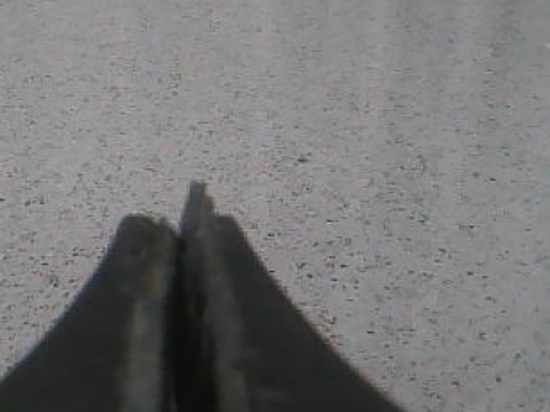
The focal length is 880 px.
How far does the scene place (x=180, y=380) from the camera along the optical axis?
0.107 metres

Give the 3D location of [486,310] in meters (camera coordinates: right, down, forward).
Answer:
(0.088, 0.043, 0.393)

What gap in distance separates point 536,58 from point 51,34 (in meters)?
0.334

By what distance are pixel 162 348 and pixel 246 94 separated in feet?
1.525

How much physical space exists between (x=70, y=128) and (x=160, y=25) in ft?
0.515

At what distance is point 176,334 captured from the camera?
10.2 cm

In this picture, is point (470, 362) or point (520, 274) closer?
point (470, 362)

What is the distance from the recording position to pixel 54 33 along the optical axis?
1.998 ft

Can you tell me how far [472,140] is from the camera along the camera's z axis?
510 mm

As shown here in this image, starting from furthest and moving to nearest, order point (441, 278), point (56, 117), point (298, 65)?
point (298, 65), point (56, 117), point (441, 278)

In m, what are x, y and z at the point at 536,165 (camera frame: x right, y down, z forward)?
(0.139, -0.023, 0.491)

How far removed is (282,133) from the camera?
0.505 m

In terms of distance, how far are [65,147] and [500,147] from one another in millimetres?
242

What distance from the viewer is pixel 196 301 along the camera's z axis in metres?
0.104

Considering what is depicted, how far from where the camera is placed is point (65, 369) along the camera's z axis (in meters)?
0.081

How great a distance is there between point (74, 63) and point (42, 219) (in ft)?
0.581

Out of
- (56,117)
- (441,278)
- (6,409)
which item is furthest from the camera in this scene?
(56,117)

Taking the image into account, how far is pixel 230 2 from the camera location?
2.201ft

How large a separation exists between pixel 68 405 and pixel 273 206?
0.371 m

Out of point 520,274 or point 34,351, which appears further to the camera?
point 520,274

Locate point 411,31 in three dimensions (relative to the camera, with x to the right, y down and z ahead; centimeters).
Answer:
(9.9, -12.6, 63.8)

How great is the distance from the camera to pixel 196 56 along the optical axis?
0.586 meters

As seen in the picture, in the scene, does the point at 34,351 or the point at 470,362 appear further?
the point at 470,362
